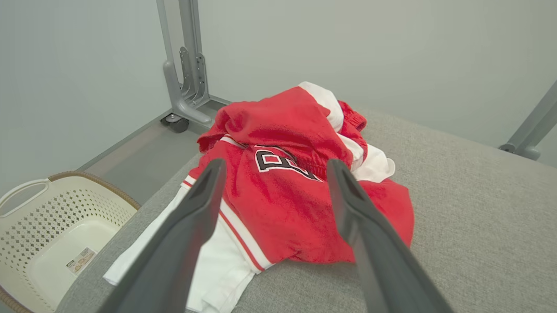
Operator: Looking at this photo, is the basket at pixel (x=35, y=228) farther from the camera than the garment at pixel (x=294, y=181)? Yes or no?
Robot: Yes
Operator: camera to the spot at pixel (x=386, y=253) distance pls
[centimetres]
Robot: About 7.0 cm
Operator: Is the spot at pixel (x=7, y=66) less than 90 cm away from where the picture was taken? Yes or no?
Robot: Yes
